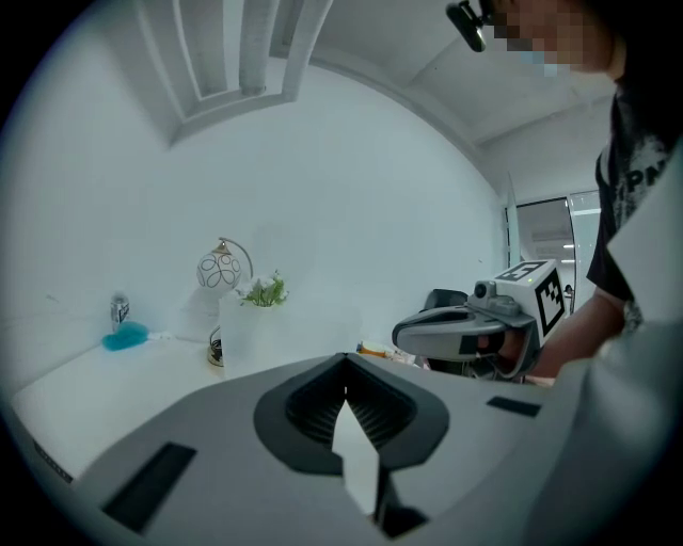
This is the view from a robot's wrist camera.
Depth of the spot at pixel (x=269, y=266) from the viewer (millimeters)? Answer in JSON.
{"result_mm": 601}
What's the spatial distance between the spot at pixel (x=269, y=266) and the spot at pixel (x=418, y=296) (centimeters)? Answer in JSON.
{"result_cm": 81.8}
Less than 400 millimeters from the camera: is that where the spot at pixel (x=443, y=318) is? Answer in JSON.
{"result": true}
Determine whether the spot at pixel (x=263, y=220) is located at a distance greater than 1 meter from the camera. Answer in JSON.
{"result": false}
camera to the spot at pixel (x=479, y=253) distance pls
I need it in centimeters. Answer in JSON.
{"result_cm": 122.4}
